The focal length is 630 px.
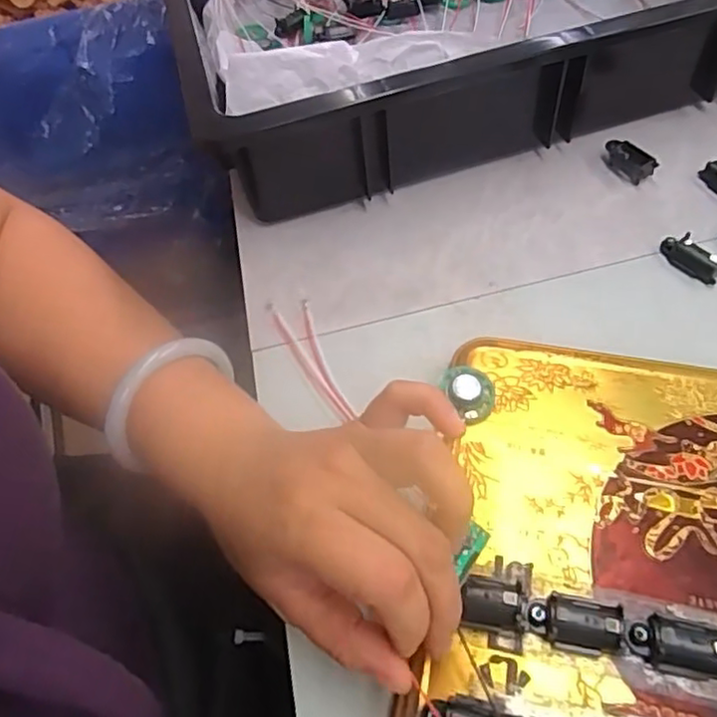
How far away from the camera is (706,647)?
0.792 ft

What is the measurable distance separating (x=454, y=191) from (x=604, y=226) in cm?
9.7

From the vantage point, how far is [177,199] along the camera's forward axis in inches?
38.42

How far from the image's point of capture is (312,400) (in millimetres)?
336

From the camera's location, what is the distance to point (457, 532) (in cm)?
23.3

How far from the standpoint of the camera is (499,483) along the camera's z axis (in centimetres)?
29.1

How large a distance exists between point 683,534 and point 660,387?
0.067 m

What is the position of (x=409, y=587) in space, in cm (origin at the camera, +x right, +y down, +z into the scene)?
(1.7, 7.0, 22.0)

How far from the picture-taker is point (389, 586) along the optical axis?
0.219 metres

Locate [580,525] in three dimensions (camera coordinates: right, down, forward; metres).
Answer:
(0.094, 0.066, 0.279)

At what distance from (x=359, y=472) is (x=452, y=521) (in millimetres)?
36

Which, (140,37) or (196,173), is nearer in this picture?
(140,37)

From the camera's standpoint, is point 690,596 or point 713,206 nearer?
point 690,596

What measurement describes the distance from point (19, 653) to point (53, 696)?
0.69 inches

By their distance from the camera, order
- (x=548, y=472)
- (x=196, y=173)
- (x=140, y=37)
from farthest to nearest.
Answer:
(x=196, y=173), (x=140, y=37), (x=548, y=472)

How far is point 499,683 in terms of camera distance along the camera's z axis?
0.254 metres

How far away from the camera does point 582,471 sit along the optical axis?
29.0 cm

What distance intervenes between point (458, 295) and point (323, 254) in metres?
0.088

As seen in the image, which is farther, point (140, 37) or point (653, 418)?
point (140, 37)

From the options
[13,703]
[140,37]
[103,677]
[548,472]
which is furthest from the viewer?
[140,37]

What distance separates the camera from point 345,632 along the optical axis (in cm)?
24.4

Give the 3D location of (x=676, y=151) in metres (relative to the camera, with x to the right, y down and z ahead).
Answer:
(0.215, -0.140, 0.394)

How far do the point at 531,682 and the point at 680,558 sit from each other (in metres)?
0.077
